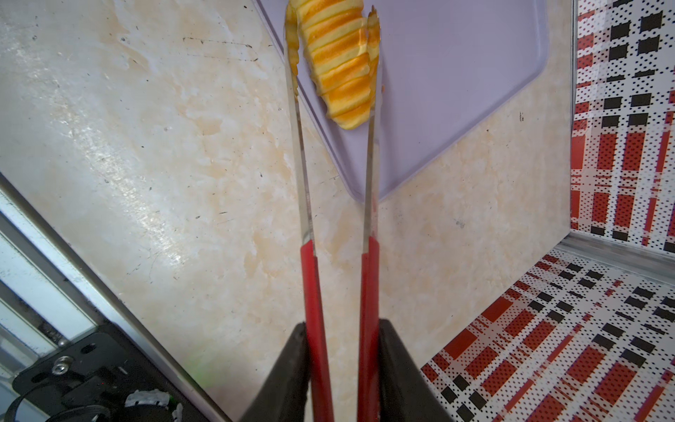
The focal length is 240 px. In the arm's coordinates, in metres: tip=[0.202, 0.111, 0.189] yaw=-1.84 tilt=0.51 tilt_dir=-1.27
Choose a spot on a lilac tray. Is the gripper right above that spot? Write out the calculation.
Lilac tray: pixel (462, 51)
Going straight down, the gripper lands at: (268, 224)
Gap right in the picture ≈ 0.250 m
Gap up in the picture ≈ 0.188 m
Picture right, in the arm's axes = (cos(yaw), sin(yaw)) = (cos(-1.84), sin(-1.84)) = (-0.266, -0.964)
Picture up, in the arm's axes = (-sin(yaw), cos(yaw)) = (0.964, -0.266)
Move = gap right × picture right + gap up × picture up = 0.250 × (-0.266, -0.964) + 0.188 × (0.964, -0.266) = (0.115, -0.291) m
New position = tip + move = (0.202, 0.111) + (0.115, -0.291) = (0.317, -0.180) m
Distance to move = √(0.115² + (-0.291)²) = 0.313 m
Lined up (within 0.02 m)? 0.313 ≥ 0.02, so no
